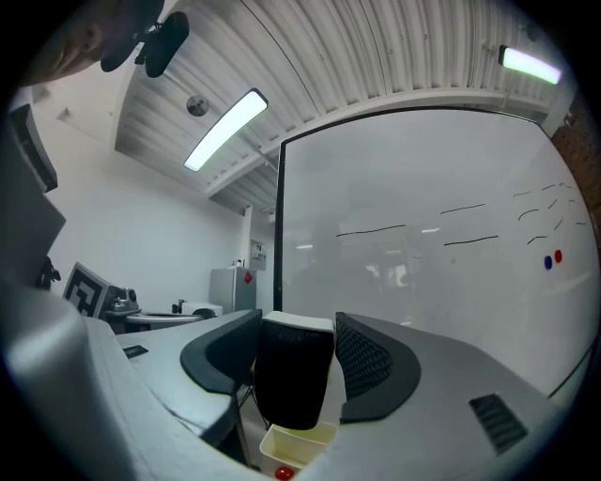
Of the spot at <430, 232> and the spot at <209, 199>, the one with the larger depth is the spot at <209, 199>.
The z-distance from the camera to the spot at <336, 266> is 26.2 centimeters.
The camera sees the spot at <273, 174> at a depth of 233.7 centimeters.
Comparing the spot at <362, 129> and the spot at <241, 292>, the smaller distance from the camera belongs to the spot at <362, 129>.
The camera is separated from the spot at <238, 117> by 96.4 centimeters.
